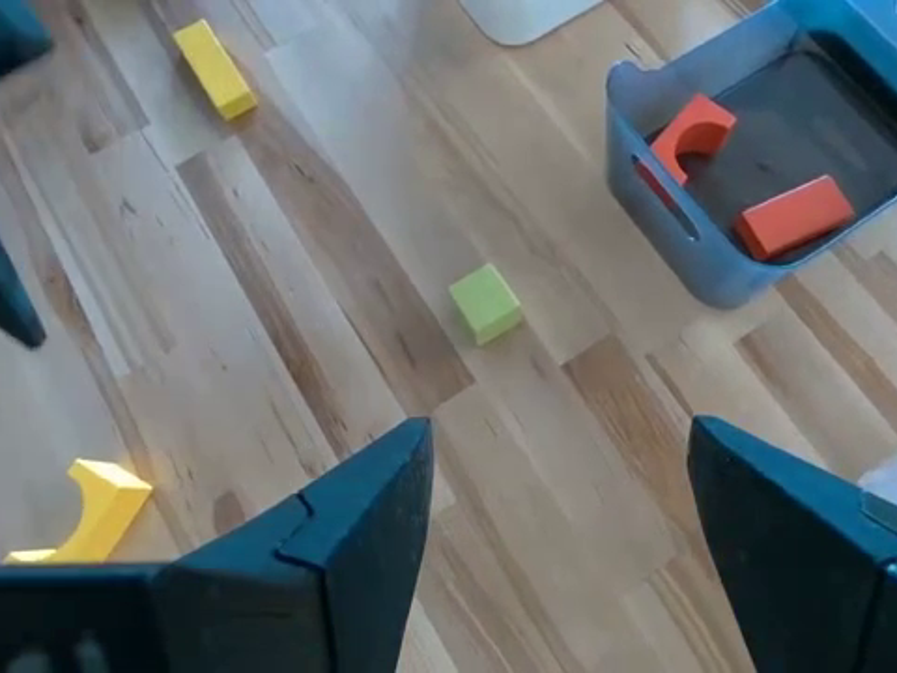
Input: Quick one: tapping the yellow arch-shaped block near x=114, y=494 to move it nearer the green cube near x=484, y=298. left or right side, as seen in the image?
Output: left
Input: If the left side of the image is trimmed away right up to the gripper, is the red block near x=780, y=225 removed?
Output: no
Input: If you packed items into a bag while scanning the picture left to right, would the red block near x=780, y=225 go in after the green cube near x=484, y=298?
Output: yes
